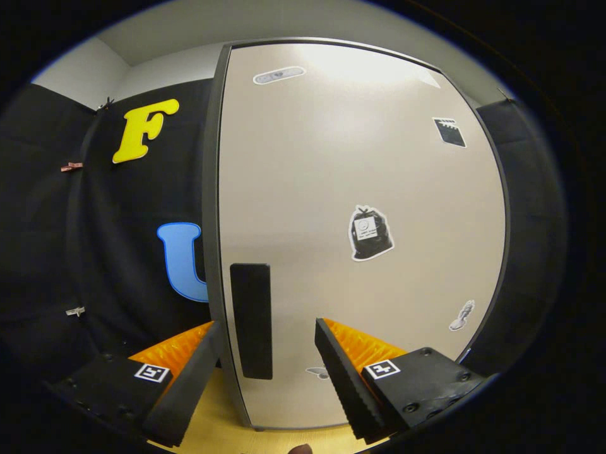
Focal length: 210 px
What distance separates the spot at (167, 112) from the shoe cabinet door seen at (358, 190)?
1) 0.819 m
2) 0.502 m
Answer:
1
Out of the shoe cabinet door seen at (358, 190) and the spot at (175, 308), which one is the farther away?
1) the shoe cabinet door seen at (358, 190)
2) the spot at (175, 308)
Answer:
2
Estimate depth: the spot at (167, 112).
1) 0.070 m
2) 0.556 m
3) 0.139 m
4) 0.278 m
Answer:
2
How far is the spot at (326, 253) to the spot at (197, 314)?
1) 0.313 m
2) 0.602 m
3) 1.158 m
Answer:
2
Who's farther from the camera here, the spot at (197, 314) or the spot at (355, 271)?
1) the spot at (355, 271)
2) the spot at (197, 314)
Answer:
2
